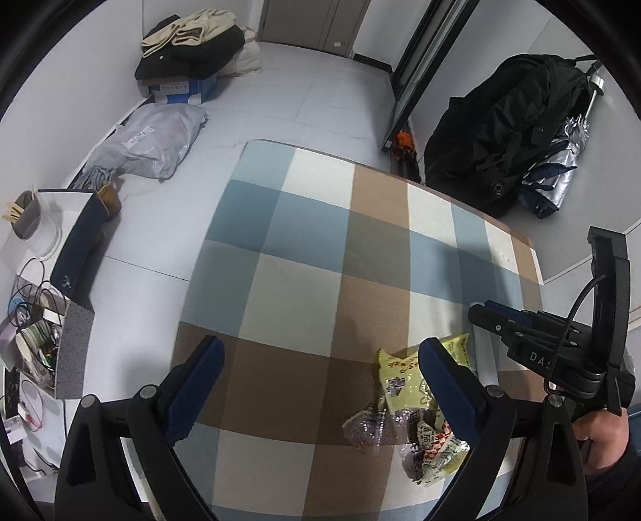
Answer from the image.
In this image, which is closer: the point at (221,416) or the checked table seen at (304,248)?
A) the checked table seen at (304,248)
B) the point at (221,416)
B
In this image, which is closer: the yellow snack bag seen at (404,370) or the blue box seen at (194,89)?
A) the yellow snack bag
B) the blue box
A
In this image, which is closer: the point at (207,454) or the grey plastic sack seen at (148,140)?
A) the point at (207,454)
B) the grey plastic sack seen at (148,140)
A
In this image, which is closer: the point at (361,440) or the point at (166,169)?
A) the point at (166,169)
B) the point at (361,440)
B
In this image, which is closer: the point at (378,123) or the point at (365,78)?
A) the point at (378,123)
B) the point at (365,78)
A
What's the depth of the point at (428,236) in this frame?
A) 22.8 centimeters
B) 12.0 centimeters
A
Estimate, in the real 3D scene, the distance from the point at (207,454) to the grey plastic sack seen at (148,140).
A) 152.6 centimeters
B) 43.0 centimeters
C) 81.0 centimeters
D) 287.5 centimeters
C
